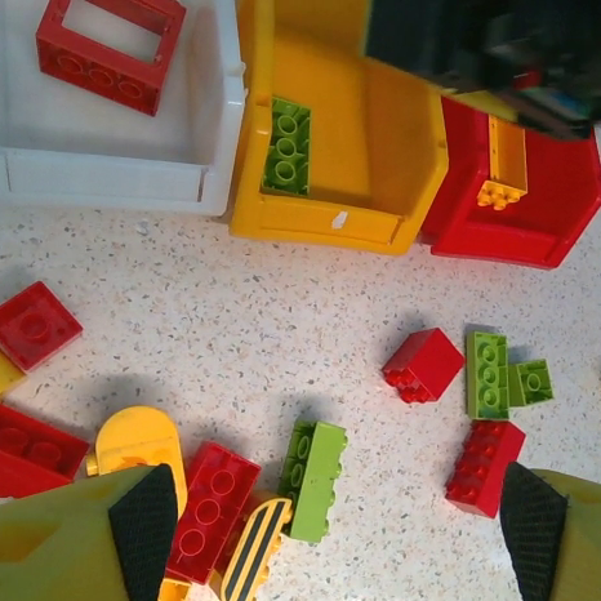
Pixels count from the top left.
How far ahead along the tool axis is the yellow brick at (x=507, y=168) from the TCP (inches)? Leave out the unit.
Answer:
14
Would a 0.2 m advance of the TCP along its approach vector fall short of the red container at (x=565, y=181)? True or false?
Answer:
True.
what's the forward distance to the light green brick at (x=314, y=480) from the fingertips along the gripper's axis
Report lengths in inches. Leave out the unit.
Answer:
5
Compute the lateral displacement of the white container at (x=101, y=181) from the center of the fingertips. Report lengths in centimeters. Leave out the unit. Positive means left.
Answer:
12
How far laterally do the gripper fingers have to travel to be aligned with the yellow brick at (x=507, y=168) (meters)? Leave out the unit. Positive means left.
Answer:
-0.13
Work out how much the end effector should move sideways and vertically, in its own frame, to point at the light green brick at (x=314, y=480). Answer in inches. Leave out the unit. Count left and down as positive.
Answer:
(1, 5)
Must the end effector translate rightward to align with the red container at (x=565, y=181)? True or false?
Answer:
True.
